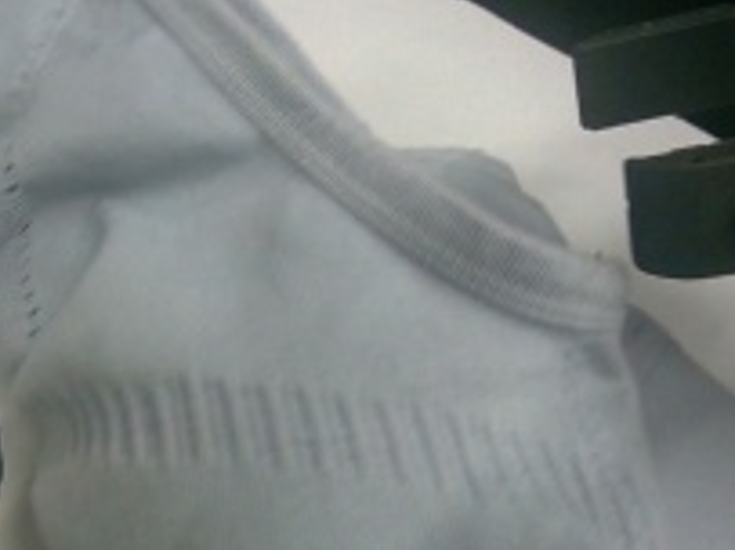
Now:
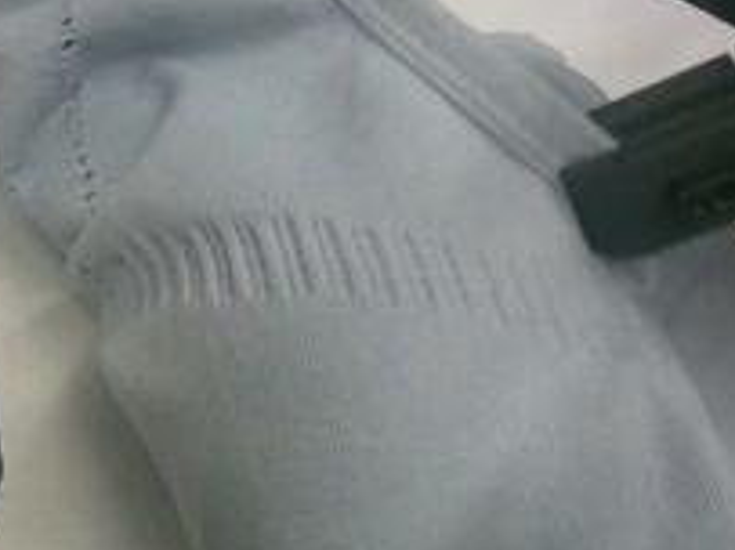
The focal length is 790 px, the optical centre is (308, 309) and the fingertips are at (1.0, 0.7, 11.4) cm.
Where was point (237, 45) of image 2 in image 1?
[171, 183]
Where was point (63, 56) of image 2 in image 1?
[7, 199]
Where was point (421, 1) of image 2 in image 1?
[348, 131]
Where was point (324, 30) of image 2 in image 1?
[254, 167]
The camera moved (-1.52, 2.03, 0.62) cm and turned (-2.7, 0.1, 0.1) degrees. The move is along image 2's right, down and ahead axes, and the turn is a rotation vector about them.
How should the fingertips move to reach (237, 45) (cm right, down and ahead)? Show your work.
Match in image 1: (171, 183)
Lens distortion: small
With the camera's turn undone = (171, 183) rotated by (2.7, -0.1, -0.1) degrees = (168, 145)
Parallax in y = 145 − 45 = 100 px
Pixels from centre = 145 − 309 = -164 px
Depth = (focal length × move down − pixels from centre × move ahead) ÷ parallax = (790 × 2.03 − (-164) × 0.62) ÷ 100 = (1603.7 − (-101.68)) ÷ 100 = 1705.38 ÷ 100 = 17.1 cm
Right of the camera = (x − centre x) × depth ÷ focal length = (237 − 308) × 17.1 ÷ 790 = -1.5 cm
Down from the camera = (y − centre y) × depth ÷ focal length = (45 − 309) × 17.1 ÷ 790 = -5.7 cm
From the fingertips = (right, down, depth) − fingertips = (-1.5, -5.7, 17.1) − (1.0, 0.7, 11.4) = (-2.5, -6.4, 5.7) cm
Between the fingers? no
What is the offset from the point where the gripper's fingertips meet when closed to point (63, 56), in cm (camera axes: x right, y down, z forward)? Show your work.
Match in image 1: (7, 199)
Lens distortion: small
With the camera's turn undone = (7, 199) rotated by (2.7, -0.1, -0.1) degrees = (3, 161)
Parallax in y = 161 − 56 = 105 px
Pixels from centre = 161 − 309 = -148 px
Depth = (focal length × move down − pixels from centre × move ahead) ÷ parallax = (790 × 2.03 − (-148) × 0.62) ÷ 105 = (1603.7 − (-91.76)) ÷ 105 = 1695.46 ÷ 105 = 16.1 cm
Right of the camera = (x − centre x) × depth ÷ focal length = (63 − 308) × 16.1 ÷ 790 = -5.0 cm
Down from the camera = (y − centre y) × depth ÷ focal length = (56 − 309) × 16.1 ÷ 790 = -5.2 cm
From the fingertips = (right, down, depth) − fingertips = (-5.0, -5.2, 16.1) − (1.0, 0.7, 11.4) = (-6.0, -5.9, 4.7) cm
Between the fingers? no
